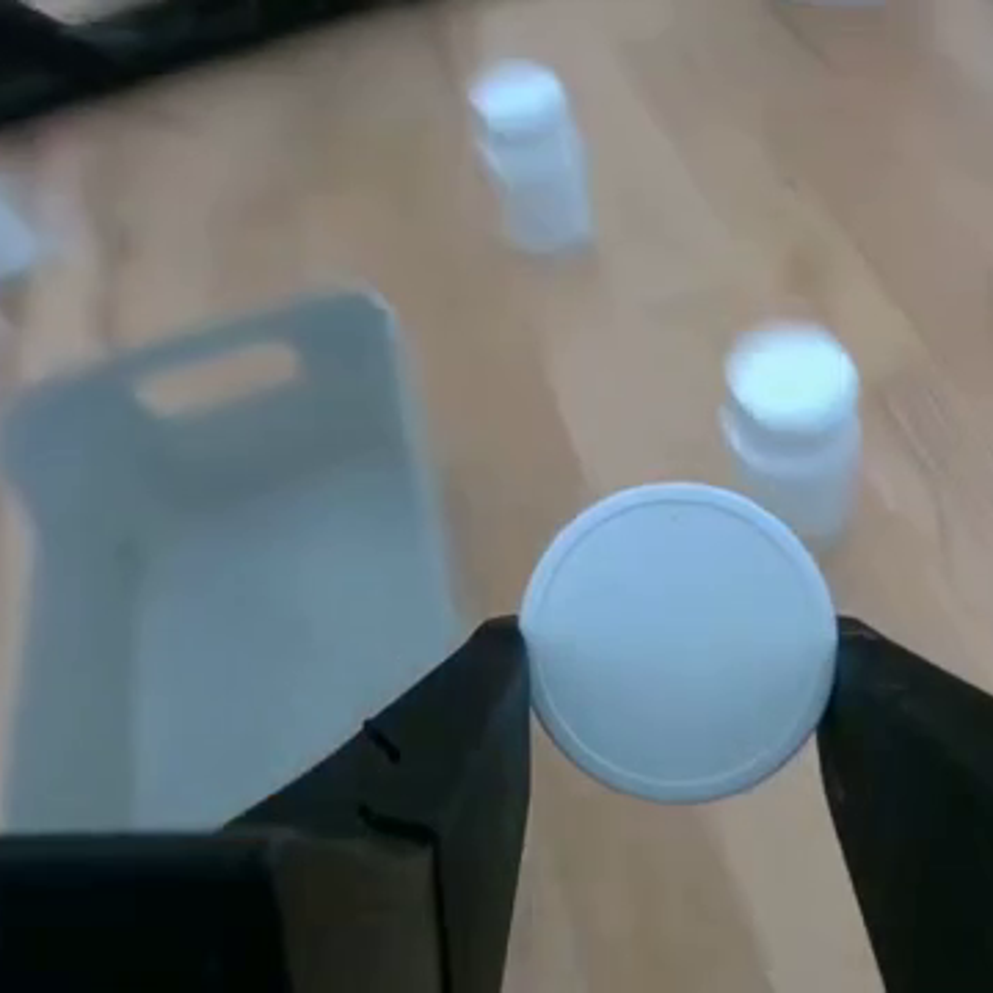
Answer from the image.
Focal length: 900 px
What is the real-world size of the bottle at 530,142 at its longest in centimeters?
7.9 centimeters
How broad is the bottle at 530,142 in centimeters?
3.9 centimeters
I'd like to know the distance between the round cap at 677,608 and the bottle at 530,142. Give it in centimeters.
30.0 centimeters
